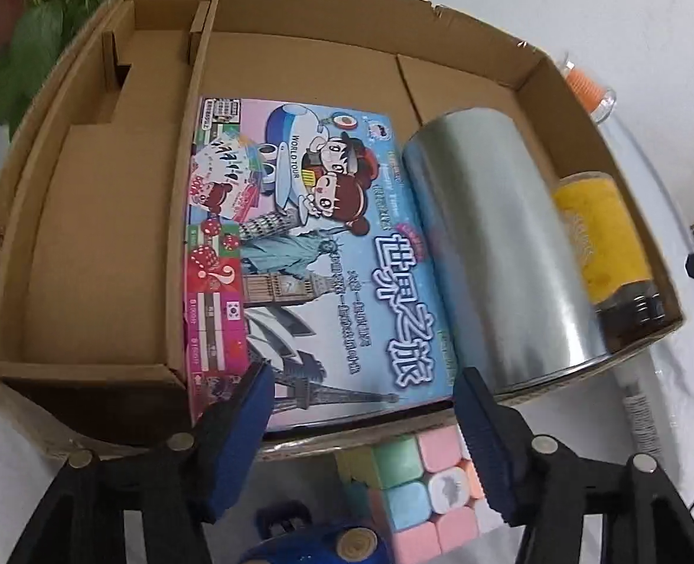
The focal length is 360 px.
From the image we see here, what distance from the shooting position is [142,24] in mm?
172

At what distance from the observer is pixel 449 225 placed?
16.3 centimetres

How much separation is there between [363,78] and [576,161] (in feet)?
0.630

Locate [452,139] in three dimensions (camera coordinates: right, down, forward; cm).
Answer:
(5.3, -7.2, 16.8)

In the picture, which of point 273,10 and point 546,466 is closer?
point 546,466

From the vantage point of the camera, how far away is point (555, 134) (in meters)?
0.269

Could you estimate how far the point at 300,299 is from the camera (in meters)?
0.144

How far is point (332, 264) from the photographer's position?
154mm

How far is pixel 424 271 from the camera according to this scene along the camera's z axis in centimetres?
16.8

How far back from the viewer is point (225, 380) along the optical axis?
0.123m

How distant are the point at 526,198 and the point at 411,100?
12.8 cm

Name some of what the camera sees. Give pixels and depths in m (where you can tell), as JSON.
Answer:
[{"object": "silver cylinder", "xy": [498, 244], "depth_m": 0.149}, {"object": "colourful board game box", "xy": [303, 244], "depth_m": 0.154}, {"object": "cardboard box", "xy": [586, 114]}, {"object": "pastel puzzle cube", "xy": [421, 487]}]

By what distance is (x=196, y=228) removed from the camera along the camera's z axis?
0.462ft

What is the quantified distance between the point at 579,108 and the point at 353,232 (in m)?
0.252

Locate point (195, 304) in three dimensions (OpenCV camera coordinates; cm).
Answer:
(-5.7, 0.9, 12.9)

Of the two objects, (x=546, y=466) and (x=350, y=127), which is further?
(x=350, y=127)

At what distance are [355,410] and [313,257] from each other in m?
0.065

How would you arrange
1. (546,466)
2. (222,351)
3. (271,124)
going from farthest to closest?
(271,124), (222,351), (546,466)
